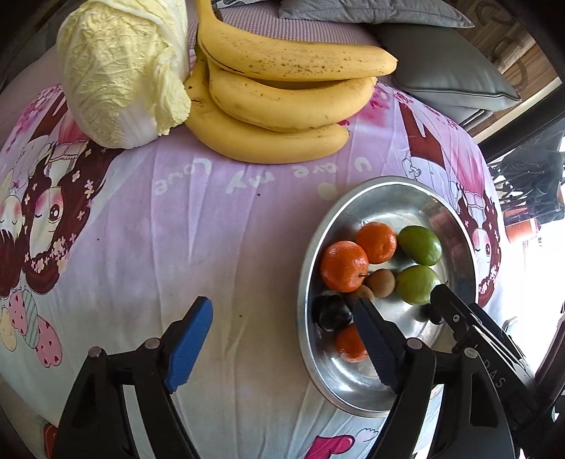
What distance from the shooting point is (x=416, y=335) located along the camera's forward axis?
186 mm

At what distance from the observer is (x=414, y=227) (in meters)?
0.176

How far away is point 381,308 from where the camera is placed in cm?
18.4

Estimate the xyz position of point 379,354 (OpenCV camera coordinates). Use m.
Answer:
(0.041, 0.047, 0.075)

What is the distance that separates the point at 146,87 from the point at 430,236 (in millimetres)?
257

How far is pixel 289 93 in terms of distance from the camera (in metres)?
0.139

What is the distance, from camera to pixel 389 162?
0.216 meters

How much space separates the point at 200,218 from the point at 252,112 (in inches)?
3.65

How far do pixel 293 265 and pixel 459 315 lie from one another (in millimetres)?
134

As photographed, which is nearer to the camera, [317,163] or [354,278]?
[354,278]

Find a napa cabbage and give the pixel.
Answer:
[120,71]

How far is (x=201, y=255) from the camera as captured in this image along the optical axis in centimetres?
16.2

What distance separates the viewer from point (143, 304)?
0.146 meters

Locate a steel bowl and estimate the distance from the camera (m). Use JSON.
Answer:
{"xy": [456, 219], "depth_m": 0.185}

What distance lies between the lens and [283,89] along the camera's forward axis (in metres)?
0.140

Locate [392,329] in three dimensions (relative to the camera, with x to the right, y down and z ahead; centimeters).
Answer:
(4.8, 3.8, 7.9)

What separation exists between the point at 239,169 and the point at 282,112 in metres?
0.065

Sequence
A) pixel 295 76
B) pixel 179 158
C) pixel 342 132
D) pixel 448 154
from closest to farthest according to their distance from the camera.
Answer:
pixel 295 76, pixel 179 158, pixel 342 132, pixel 448 154

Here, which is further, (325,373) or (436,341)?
(436,341)
